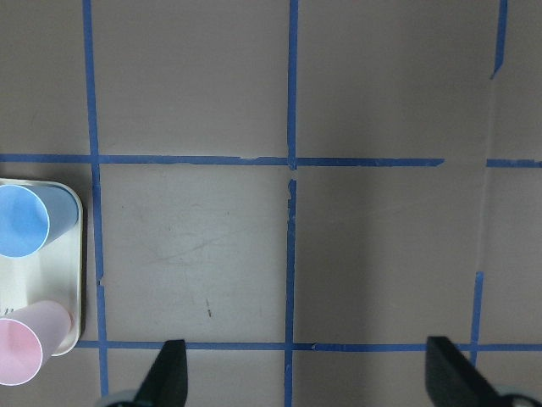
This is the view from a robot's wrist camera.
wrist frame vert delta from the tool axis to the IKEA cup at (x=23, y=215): 16 millimetres up
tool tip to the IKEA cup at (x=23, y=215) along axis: 283 millimetres
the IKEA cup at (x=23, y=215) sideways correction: 294 millimetres to the left
